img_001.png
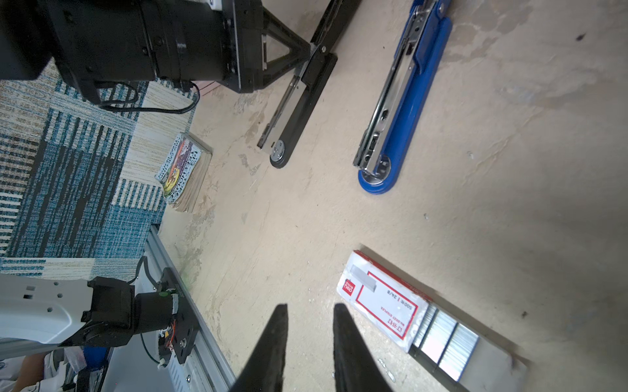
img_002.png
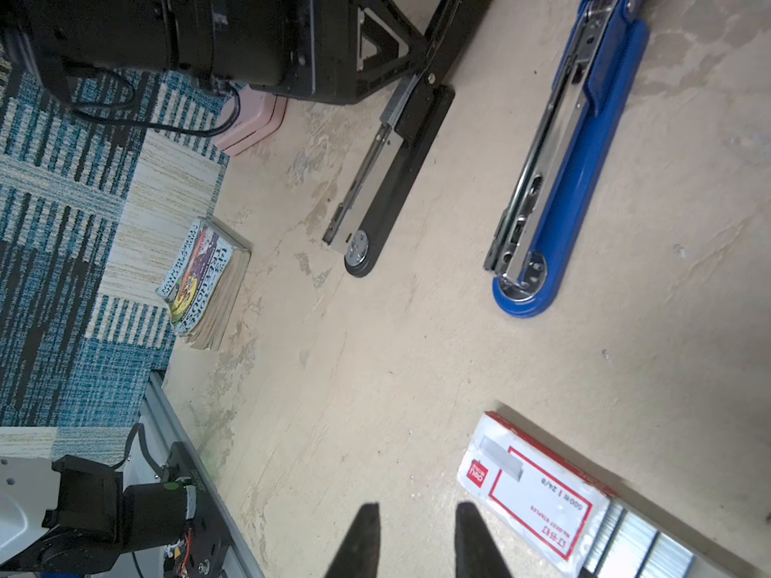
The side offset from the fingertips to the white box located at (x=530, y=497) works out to six centimetres to the right.
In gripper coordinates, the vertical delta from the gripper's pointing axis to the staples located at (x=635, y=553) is six centimetres down.
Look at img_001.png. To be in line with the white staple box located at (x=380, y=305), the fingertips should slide six centimetres to the right.
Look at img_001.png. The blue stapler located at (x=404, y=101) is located eighteen centimetres from the end effector's fingertips.
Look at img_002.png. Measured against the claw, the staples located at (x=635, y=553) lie right.
